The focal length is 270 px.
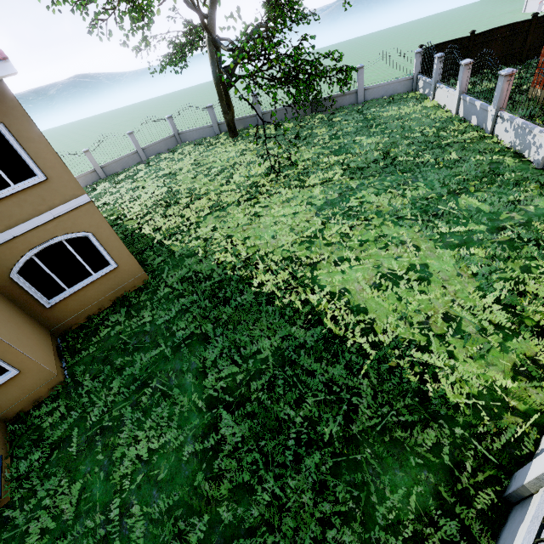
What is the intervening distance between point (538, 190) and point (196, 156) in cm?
1920

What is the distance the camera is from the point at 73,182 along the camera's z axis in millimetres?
7324

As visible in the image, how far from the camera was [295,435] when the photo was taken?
4938 millimetres

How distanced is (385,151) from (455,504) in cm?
1290

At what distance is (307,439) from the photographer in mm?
5094

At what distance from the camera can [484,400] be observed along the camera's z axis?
488cm

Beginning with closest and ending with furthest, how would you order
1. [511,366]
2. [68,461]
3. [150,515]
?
1. [150,515]
2. [511,366]
3. [68,461]

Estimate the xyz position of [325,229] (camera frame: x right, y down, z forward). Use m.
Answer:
(1.87, -1.51, 9.57)

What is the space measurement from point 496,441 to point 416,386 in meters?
1.27

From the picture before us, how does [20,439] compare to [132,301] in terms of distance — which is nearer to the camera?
[20,439]

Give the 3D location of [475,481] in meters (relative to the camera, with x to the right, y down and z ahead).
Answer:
(3.12, 3.21, 4.16)

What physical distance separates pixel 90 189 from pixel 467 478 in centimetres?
2464

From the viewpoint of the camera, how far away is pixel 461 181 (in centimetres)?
964

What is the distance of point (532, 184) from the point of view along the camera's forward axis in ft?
28.0

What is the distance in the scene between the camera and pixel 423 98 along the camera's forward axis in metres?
17.2

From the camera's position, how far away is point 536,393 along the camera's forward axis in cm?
480

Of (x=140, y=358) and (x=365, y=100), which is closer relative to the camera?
(x=140, y=358)

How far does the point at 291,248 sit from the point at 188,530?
285 inches

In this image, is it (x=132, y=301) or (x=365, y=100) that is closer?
(x=132, y=301)

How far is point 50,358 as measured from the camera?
7227 millimetres

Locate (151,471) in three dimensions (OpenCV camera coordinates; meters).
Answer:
(-2.29, 3.79, 5.17)

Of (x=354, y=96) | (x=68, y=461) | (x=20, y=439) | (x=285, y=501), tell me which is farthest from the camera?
(x=354, y=96)

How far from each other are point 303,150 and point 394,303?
1199cm
